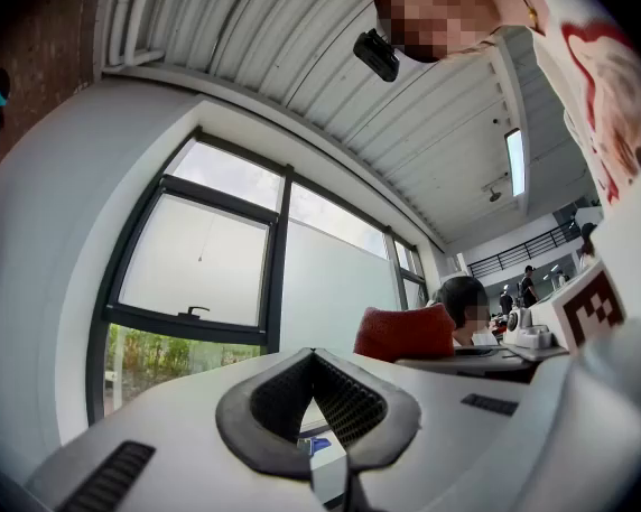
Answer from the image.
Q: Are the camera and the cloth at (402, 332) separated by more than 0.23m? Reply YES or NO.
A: NO
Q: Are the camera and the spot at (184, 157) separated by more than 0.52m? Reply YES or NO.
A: YES
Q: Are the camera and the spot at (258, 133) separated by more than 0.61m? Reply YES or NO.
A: YES
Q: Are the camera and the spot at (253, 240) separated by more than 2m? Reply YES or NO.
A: NO
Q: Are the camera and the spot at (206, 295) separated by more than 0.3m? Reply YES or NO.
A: YES
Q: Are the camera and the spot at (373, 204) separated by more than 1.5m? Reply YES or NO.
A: YES
